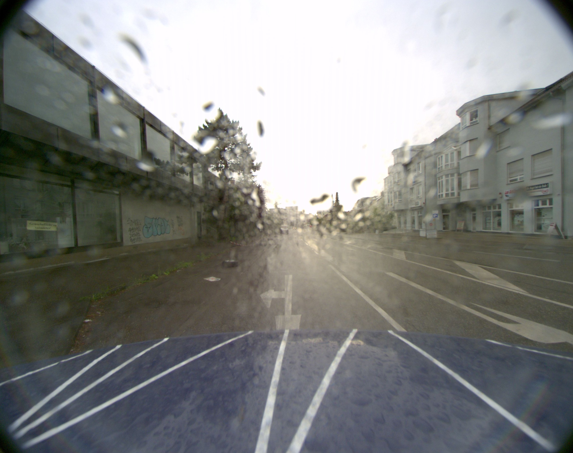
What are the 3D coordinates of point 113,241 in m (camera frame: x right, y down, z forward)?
(-9.11, 0.68, 10.52)

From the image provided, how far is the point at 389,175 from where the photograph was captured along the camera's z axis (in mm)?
32258

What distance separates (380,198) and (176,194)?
55127 millimetres

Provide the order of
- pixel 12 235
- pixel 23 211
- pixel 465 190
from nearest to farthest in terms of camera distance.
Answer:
pixel 23 211
pixel 12 235
pixel 465 190

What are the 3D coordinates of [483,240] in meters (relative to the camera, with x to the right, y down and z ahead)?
(14.28, 0.90, 14.68)

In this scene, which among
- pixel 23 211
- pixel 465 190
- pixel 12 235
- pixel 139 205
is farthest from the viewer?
pixel 465 190

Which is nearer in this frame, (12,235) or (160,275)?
(160,275)

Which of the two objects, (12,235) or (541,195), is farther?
(541,195)

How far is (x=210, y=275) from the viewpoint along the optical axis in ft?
23.3

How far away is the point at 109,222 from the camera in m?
11.2

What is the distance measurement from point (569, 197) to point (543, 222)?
97.2 inches

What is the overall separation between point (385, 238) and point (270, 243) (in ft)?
42.3

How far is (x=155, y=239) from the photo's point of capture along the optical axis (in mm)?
12467

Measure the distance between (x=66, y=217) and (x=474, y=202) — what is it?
29.3 metres

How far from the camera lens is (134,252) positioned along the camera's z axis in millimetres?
10803

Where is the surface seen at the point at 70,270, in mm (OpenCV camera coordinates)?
(-7635, 1458, 7090)

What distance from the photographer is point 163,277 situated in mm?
6508

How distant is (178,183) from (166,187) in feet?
3.84

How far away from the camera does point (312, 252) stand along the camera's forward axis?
12858 mm

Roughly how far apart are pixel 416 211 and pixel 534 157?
1242 centimetres

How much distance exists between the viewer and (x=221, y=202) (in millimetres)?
21256

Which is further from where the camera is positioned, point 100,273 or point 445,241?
point 445,241

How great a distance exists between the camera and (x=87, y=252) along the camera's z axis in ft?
27.1
